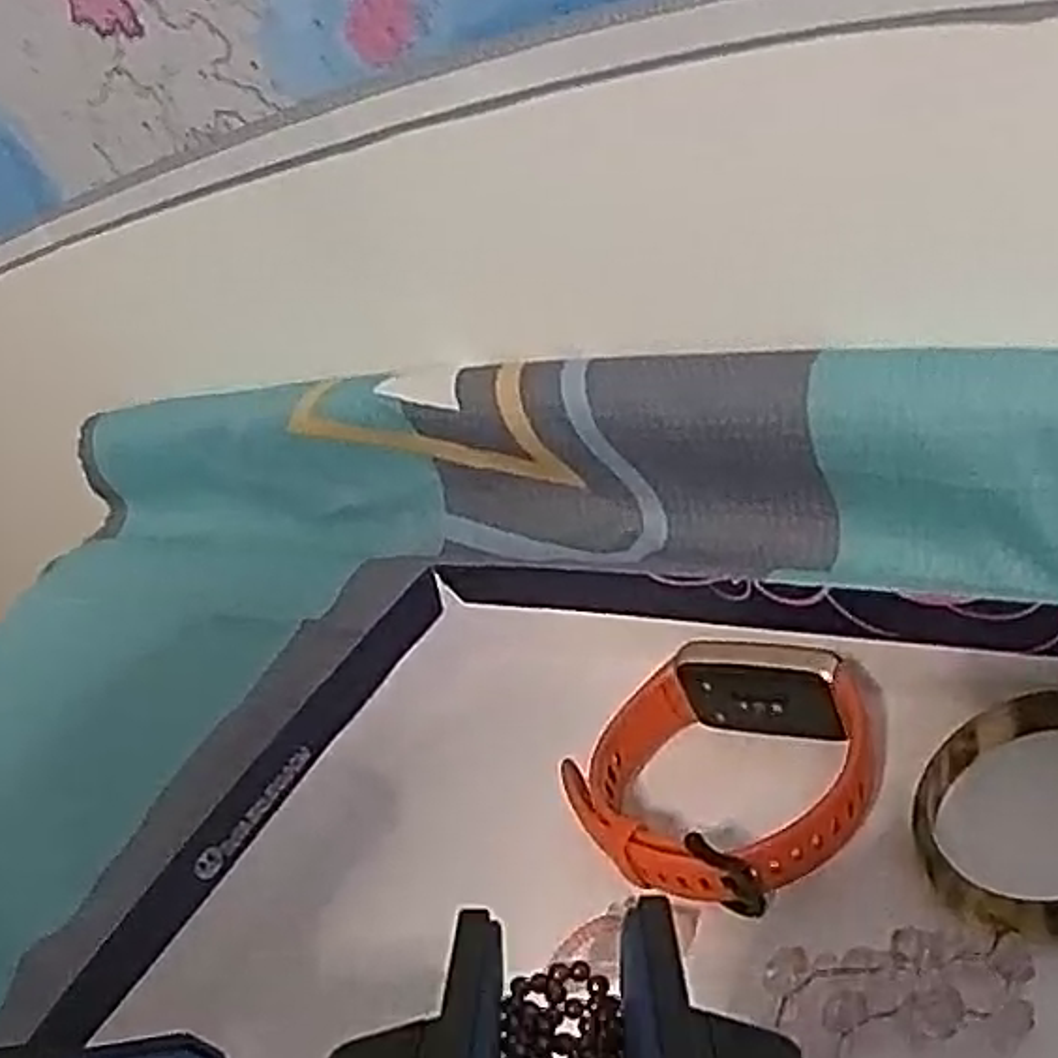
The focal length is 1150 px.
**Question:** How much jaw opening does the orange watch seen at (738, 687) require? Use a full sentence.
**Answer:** From the image, the width of the orange watch seen at (738, 687) is estimated at 6.8 centimetres.

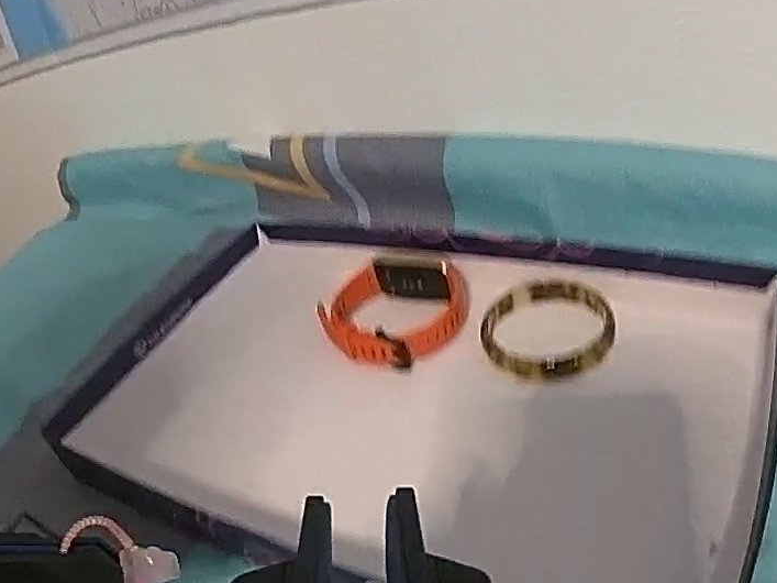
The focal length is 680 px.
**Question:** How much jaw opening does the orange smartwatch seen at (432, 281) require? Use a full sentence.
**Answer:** From the image, the width of the orange smartwatch seen at (432, 281) is estimated at 6.9 centimetres.

